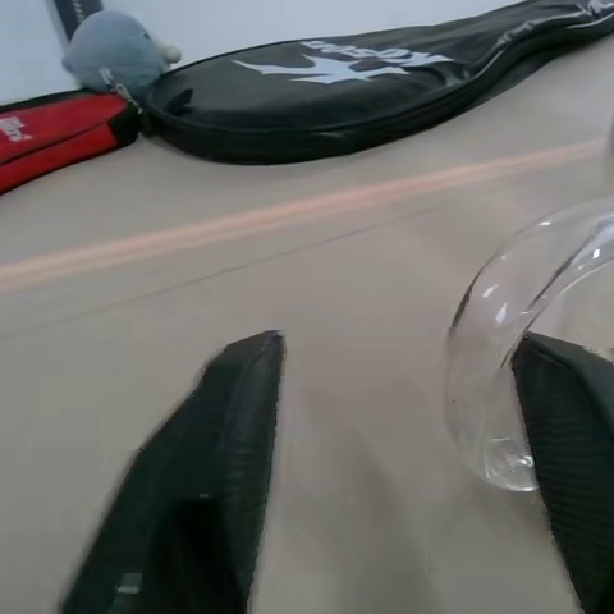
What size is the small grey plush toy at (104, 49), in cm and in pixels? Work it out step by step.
True size ≈ 7.0 cm
Opposite edges: (76, 29), (151, 81)
Apparent size = √((151 − 76)² + (81 − 29)²) = 91 px
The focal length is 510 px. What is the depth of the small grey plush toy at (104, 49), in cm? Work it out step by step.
Depth = focal length × true size ÷ apparent size = 510 × 7.0 ÷ 91 = 39.2 cm
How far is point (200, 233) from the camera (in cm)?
25.5
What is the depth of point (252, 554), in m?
0.074
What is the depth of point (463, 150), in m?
0.324
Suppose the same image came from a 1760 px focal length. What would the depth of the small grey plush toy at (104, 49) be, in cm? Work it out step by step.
Depth = focal length × true size ÷ apparent size = 1760 × 7.0 ÷ 91 = 135.4 cm
